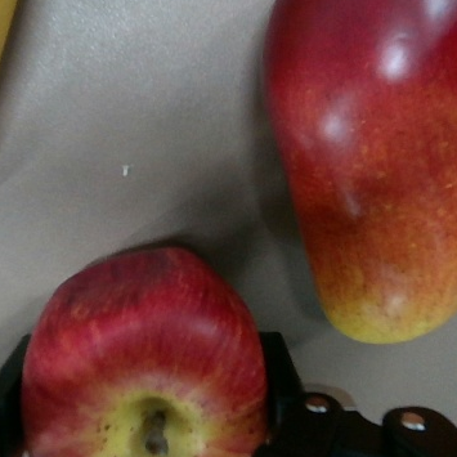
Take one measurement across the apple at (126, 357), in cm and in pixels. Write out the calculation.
Physical size ~ 6.0 cm
Edges: (26, 357), (263, 357)
Size in the image = 263 - 26 = 237 px
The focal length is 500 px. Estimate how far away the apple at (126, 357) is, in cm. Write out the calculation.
Depth = focal length * physical size / size in the image = 500 * 6.0 / 237 = 12.7 cm
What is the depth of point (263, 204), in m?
0.169
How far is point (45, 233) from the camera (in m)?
0.165
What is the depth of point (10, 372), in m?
0.131
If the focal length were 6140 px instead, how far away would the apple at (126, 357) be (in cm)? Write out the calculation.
Depth = focal length * physical size / size in the image = 6140 * 6.0 / 237 = 155.4 cm
